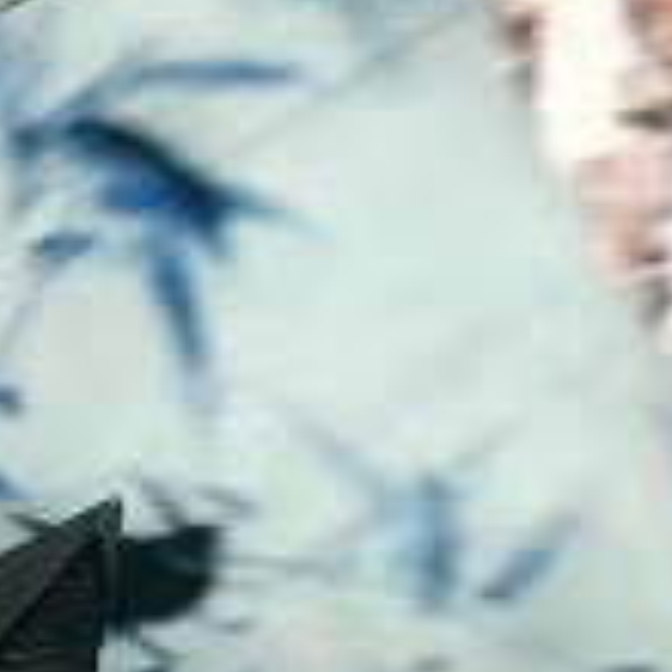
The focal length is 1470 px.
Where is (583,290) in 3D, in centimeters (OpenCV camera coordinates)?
(4.8, -0.9, 28.6)

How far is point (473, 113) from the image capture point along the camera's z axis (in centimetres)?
28.0

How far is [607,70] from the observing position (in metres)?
0.28

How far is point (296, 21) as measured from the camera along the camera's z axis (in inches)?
10.98

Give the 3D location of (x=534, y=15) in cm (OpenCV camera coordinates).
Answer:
(3.8, -6.1, 27.6)

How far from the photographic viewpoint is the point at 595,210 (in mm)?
283

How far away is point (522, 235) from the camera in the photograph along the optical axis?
0.28m

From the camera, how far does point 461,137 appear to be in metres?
0.28

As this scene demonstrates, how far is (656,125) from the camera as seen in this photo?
27.9cm

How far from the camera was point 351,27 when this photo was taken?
0.913 feet

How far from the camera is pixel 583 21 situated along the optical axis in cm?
27.6

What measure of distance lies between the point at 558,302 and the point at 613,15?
0.06 metres

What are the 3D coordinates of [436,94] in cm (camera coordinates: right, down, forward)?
(1.9, -4.6, 28.0)

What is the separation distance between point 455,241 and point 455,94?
2.8 centimetres
